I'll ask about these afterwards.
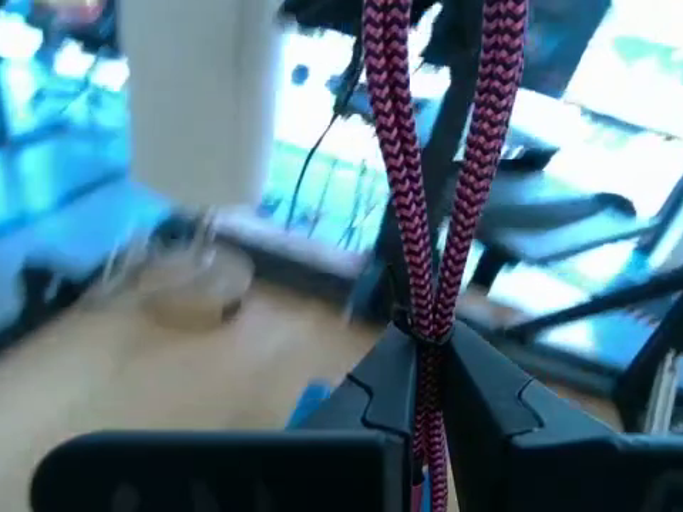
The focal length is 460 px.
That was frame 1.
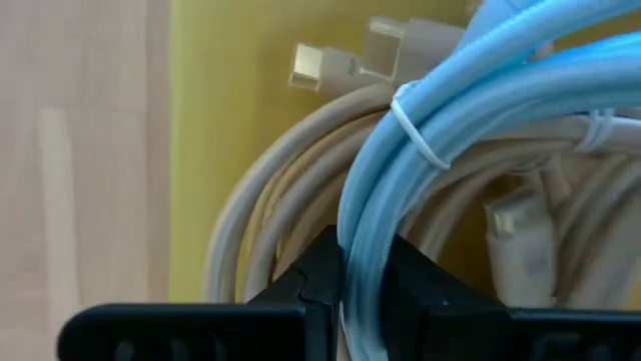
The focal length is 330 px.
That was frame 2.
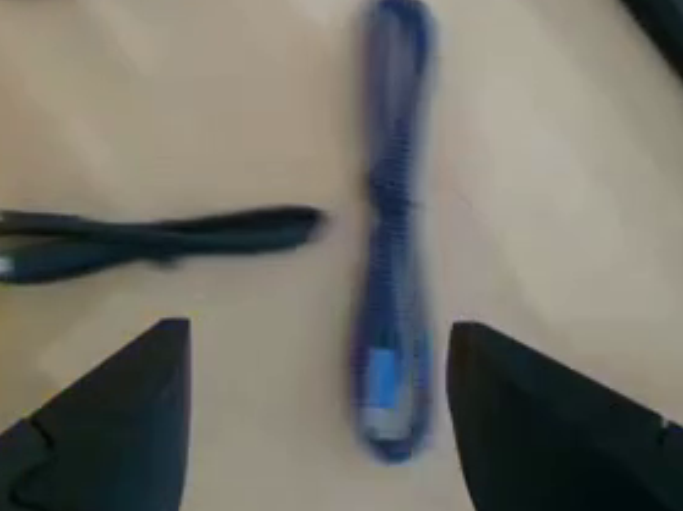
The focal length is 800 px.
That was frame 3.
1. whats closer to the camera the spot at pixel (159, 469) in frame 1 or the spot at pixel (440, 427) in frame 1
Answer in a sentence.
Between the spot at pixel (159, 469) in frame 1 and the spot at pixel (440, 427) in frame 1, the one that comes first in depth is the spot at pixel (159, 469) in frame 1.
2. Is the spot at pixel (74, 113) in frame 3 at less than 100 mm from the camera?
no
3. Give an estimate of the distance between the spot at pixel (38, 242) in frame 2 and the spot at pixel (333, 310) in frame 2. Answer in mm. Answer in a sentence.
The real-world distance between the spot at pixel (38, 242) in frame 2 and the spot at pixel (333, 310) in frame 2 is approximately 152 mm.
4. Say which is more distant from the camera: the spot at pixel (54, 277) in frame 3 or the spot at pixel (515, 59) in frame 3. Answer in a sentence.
Of the two, the spot at pixel (54, 277) in frame 3 and the spot at pixel (515, 59) in frame 3, the farther is the spot at pixel (515, 59) in frame 3.
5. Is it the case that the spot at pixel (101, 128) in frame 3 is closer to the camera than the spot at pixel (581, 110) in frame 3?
yes
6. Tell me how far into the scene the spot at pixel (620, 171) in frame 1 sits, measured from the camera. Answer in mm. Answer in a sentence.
The z-distance from the camera to the spot at pixel (620, 171) in frame 1 is 2899 mm.
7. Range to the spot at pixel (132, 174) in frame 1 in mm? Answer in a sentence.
Seen from the camera, the spot at pixel (132, 174) in frame 1 lies at a depth of 509 mm.
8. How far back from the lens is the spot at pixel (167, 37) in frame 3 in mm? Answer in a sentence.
Looking through the camera, the spot at pixel (167, 37) in frame 3 is about 258 mm away.
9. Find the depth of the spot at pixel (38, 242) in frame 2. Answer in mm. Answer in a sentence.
The picture puts the spot at pixel (38, 242) in frame 2 at a depth of 145 mm.
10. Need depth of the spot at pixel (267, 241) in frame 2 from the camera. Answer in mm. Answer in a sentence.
Seen from the camera, the spot at pixel (267, 241) in frame 2 lies at a depth of 94 mm.
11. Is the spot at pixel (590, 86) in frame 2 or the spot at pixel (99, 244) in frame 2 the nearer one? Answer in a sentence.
Of the two, the spot at pixel (590, 86) in frame 2 and the spot at pixel (99, 244) in frame 2, the one nearest the camera is the spot at pixel (590, 86) in frame 2.
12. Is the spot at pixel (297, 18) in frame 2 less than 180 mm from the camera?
yes
